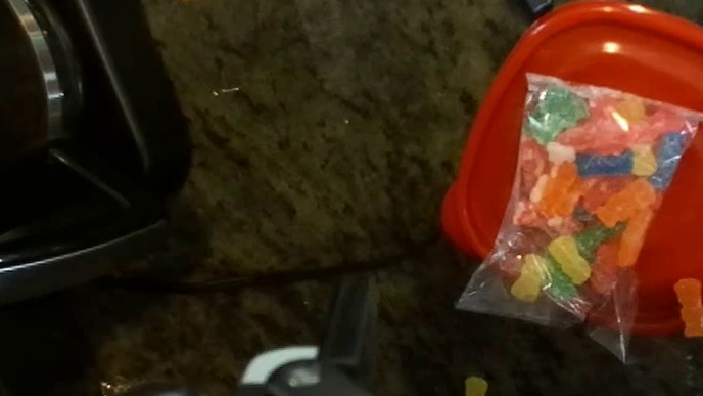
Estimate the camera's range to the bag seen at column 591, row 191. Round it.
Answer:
Roughly 35 centimeters from the viewpoint.
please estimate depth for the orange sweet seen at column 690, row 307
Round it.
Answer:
Its depth is about 36 centimeters.
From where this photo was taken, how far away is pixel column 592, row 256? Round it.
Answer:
About 36 centimeters from the camera.
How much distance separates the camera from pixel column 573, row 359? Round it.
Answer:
It's roughly 41 centimeters from the lens.
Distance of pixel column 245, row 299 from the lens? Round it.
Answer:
That's 48 centimeters.
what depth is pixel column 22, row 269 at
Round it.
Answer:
I'd say 34 centimeters.
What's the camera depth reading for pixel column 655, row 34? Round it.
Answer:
About 34 centimeters from the camera.
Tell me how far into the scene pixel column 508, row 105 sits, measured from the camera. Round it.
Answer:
About 37 centimeters.
